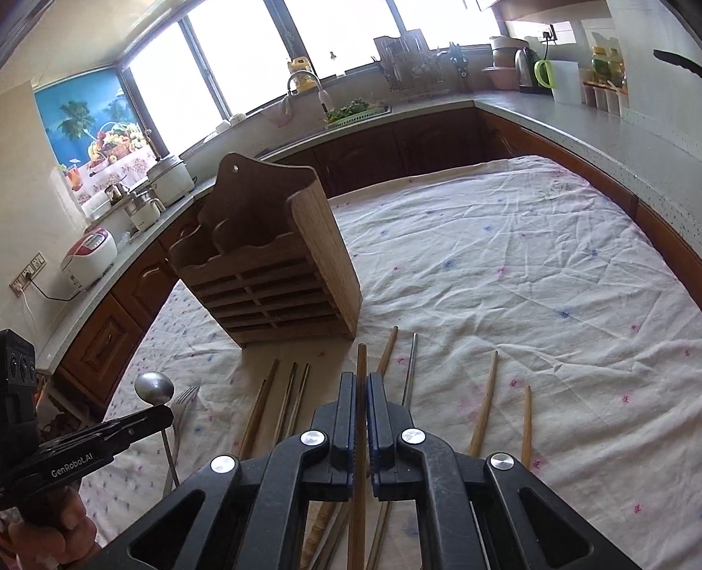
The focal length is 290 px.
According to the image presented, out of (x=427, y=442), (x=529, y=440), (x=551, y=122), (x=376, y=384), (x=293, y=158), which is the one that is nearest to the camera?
(x=427, y=442)

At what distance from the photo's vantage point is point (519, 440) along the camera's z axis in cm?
14.2

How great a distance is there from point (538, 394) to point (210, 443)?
0.909 feet

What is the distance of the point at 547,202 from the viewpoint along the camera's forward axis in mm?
317

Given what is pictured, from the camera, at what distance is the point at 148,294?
101.6 centimetres

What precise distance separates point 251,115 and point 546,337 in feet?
6.363

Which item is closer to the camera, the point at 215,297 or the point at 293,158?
the point at 215,297

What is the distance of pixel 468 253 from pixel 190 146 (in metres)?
2.346

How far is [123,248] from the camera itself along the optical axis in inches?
47.04

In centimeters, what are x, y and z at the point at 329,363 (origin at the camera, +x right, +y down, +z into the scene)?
(-1.9, 6.9, 24.9)

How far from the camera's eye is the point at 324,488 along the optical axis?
6.4cm

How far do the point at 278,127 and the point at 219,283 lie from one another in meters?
1.686

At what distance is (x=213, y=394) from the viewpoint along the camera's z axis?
0.265 m

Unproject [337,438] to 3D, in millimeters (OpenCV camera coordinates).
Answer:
(-4, 46, 79)

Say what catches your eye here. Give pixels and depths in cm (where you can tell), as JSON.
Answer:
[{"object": "tablecloth", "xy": [516, 274], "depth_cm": 24.7}, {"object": "utensil holder", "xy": [276, 274], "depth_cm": 22.4}, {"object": "wooden chopstick", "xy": [362, 359]}, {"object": "spoon", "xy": [153, 387], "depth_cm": 17.8}, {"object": "fork", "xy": [184, 402], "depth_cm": 25.7}]

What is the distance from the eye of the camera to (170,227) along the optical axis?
1.186 meters

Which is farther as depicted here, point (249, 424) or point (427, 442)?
point (249, 424)

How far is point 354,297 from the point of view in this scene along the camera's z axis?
27.9cm
